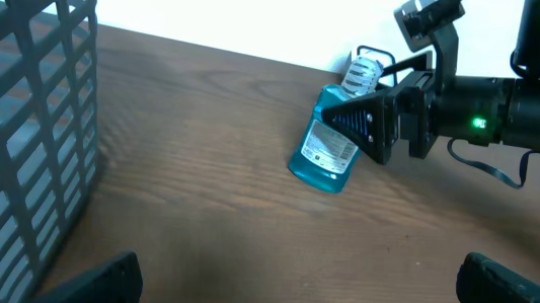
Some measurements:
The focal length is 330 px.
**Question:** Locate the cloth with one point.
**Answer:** I don't see the cloth anywhere in the frame.

**Question:** Find a blue mouthwash bottle and give the pixel.
**Answer:** x=327, y=145

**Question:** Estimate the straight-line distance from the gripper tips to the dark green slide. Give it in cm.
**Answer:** I can't spot any dark green slide.

